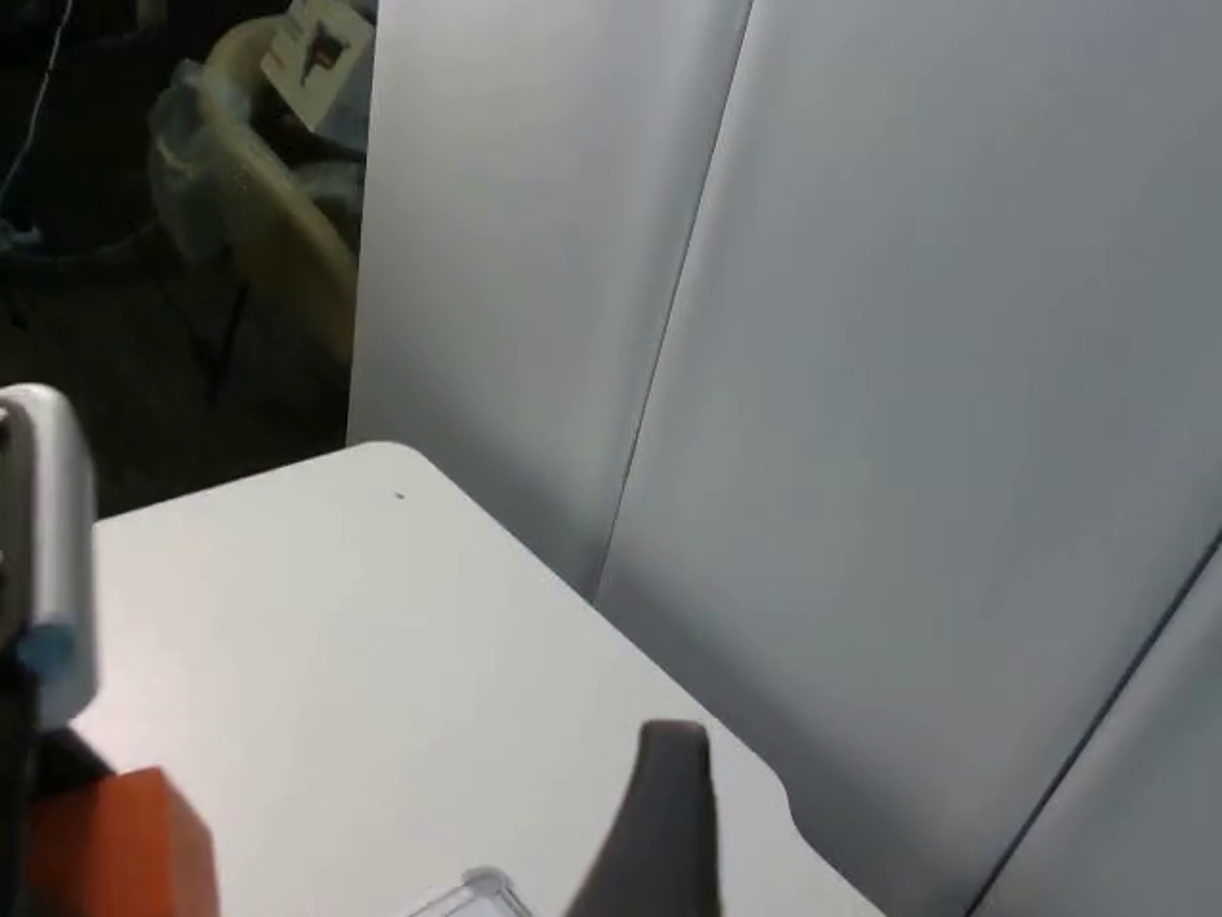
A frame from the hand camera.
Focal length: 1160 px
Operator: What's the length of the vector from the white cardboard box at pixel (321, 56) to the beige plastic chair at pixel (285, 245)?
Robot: 30.8 centimetres
